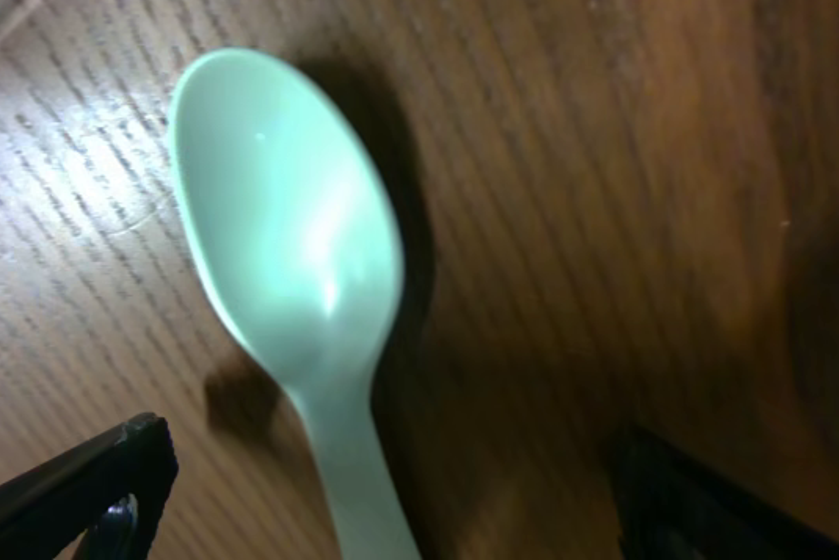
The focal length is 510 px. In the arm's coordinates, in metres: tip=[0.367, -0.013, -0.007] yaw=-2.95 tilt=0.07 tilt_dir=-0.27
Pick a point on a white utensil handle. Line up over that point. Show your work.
White utensil handle: at (370, 523)
Going straight down, the gripper lands at: (386, 443)
Error right in the image ≈ -0.004 m
Error up in the image ≈ -0.024 m
Image right, in the arm's axes = (cos(yaw), sin(yaw)) = (cos(-2.95), sin(-2.95)) = (-0.982, -0.190)
Image up, in the arm's axes = (-sin(yaw), cos(yaw)) = (0.190, -0.982)
Move = error right × image right + error up × image up = -0.004 × (-0.982, -0.190) + (-0.024) × (0.190, -0.982) = (-0.001, 0.024) m
Goal = tip + move = (0.367, -0.013) + (-0.001, 0.024) = (0.366, 0.011) m
Distance to move = √((-0.001)² + 0.024²) = 0.024 m
Already lined up (within 0.02 m)? 0.024 ≥ 0.02, so no
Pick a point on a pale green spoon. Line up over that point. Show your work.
Pale green spoon: at (287, 214)
Going straight down, the gripper lands at: (386, 443)
Error right in the image ≈ -0.015 m
Error up in the image ≈ 0.048 m
Image right, in the arm's axes = (cos(yaw), sin(yaw)) = (cos(-2.95), sin(-2.95)) = (-0.982, -0.190)
Image up, in the arm's axes = (-sin(yaw), cos(yaw)) = (0.190, -0.982)
Move = error right × image right + error up × image up = -0.015 × (-0.982, -0.190) + 0.048 × (0.190, -0.982) = (0.024, -0.044) m
Goal = tip + move = (0.367, -0.013) + (0.024, -0.044) = (0.391, -0.057) m
Distance to move = √(0.024² + (-0.044)²) = 0.050 m
Already lined up (within 0.02 m)? 0.050 ≥ 0.02, so no
